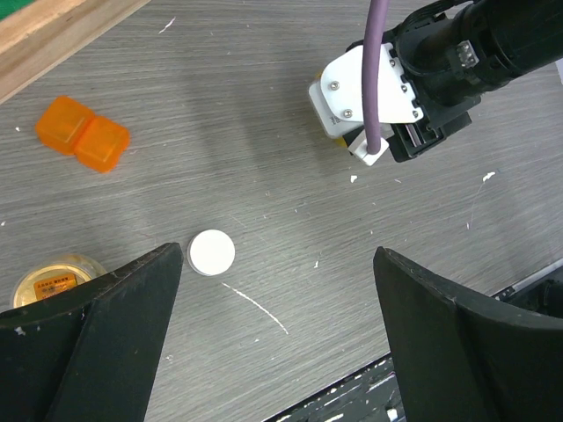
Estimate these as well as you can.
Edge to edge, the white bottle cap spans 1.6 inches.
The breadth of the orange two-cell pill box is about 1.4 inches.
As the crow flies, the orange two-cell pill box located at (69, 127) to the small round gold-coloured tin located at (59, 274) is 4.7 inches.
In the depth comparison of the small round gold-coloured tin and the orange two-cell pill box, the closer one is the small round gold-coloured tin.
